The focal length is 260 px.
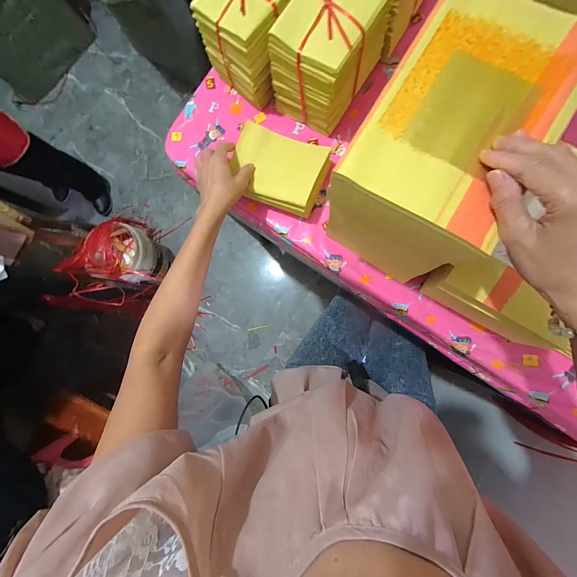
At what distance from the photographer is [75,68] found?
1389 millimetres

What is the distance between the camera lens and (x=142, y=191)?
1323 mm

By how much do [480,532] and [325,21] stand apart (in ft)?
1.90

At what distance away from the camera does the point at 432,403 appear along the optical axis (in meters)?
0.56

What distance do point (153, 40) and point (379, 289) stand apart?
1.59 m

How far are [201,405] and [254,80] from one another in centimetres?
92.0

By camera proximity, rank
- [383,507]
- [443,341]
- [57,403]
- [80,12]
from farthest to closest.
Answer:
[80,12], [57,403], [443,341], [383,507]

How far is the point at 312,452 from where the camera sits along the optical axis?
22.7 cm

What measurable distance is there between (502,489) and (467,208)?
0.68 m

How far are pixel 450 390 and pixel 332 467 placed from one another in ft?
3.03

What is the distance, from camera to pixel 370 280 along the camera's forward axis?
1.514ft

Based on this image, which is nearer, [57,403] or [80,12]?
[57,403]

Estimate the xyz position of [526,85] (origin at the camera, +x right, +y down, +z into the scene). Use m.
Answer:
(0.221, -0.189, 0.244)

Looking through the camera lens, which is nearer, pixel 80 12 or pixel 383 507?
pixel 383 507

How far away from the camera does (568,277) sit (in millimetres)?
204

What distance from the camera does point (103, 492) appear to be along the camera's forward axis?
0.18 meters

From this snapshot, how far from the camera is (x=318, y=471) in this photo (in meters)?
0.21

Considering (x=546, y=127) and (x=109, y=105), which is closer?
(x=546, y=127)

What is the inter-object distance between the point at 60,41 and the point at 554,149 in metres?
2.06

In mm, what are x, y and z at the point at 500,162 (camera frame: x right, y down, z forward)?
(178, -106, 220)

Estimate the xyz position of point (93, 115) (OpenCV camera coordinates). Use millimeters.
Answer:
(-1013, -900, 1364)

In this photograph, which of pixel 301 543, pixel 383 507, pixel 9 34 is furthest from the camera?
pixel 9 34

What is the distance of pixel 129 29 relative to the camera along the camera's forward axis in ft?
4.00
